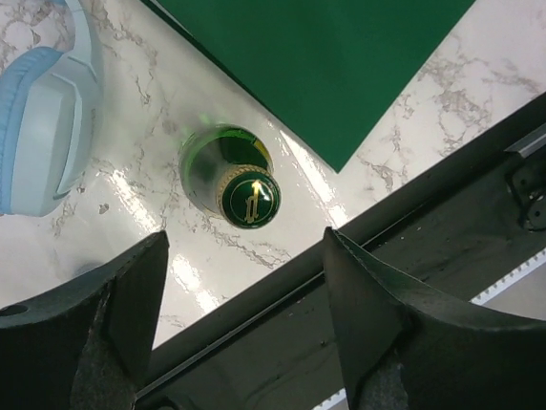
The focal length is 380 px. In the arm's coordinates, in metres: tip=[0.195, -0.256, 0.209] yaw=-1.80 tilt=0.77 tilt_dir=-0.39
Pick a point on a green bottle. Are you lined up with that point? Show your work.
Green bottle: at (228, 182)
Spot straight below the gripper: (240, 233)
Gap right in the picture ≈ -0.004 m
Gap up in the picture ≈ 0.023 m
Picture right, in the arm's axes = (cos(yaw), sin(yaw)) = (cos(-1.80), sin(-1.80)) = (-0.227, -0.974)
Picture up, in the arm's axes = (-sin(yaw), cos(yaw)) = (0.974, -0.227)
Move = gap right × picture right + gap up × picture up = -0.004 × (-0.227, -0.974) + 0.023 × (0.974, -0.227) = (0.023, -0.001) m
Goal = tip + move = (0.195, -0.256) + (0.023, -0.001) = (0.218, -0.257) m
Distance to move = √(0.023² + (-0.001)²) = 0.023 m
Lined up (within 0.02 m)? 0.023 ≥ 0.02, so no
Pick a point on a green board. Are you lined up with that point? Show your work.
Green board: at (324, 38)
Spot straight below the gripper: (240, 233)
Gap right in the picture ≈ 0.091 m
Gap up in the picture ≈ 0.126 m
Picture right, in the arm's axes = (cos(yaw), sin(yaw)) = (cos(-1.80), sin(-1.80)) = (-0.227, -0.974)
Picture up, in the arm's axes = (-sin(yaw), cos(yaw)) = (0.974, -0.227)
Move = gap right × picture right + gap up × picture up = 0.091 × (-0.227, -0.974) + 0.126 × (0.974, -0.227) = (0.102, -0.117) m
Goal = tip + move = (0.195, -0.256) + (0.102, -0.117) = (0.297, -0.373) m
Distance to move = √(0.102² + (-0.117)²) = 0.155 m
Lined up (within 0.02 m)? 0.155 ≥ 0.02, so no
